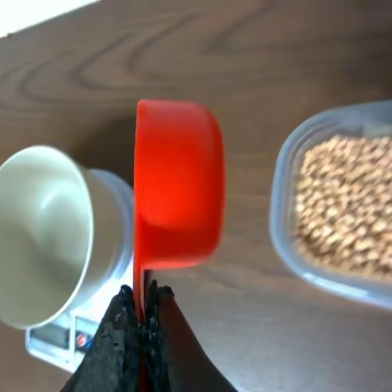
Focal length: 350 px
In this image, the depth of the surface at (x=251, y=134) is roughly 34.3 centimeters.
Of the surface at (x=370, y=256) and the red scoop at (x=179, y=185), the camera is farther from the surface at (x=370, y=256).
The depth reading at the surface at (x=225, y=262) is 33.3 centimeters.
